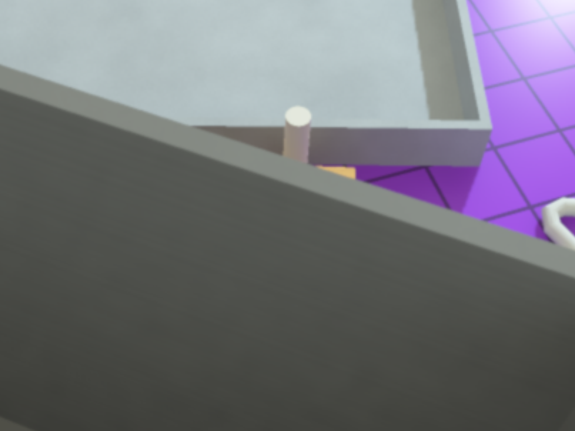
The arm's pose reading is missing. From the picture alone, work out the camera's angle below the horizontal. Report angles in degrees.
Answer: Around 56°.
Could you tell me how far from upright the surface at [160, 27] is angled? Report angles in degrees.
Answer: Around 90°.
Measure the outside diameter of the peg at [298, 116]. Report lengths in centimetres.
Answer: Around 0.8 centimeters.
